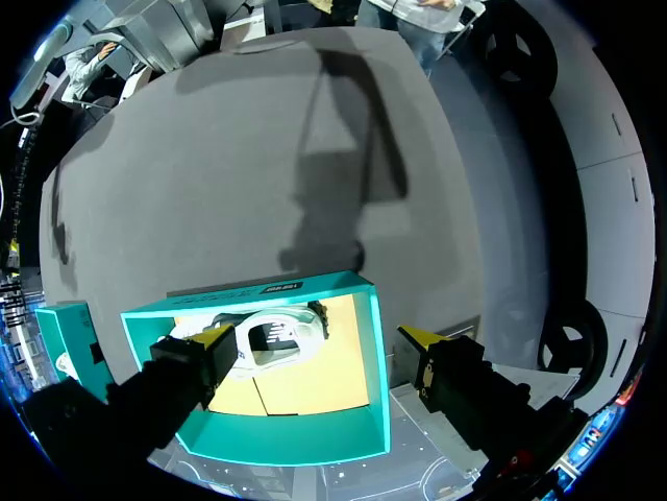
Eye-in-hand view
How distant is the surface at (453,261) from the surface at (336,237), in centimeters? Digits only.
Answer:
23.5
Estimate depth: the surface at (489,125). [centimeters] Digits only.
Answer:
123.6
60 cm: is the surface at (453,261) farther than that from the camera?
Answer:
No.
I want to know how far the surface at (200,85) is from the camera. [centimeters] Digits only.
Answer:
35.2
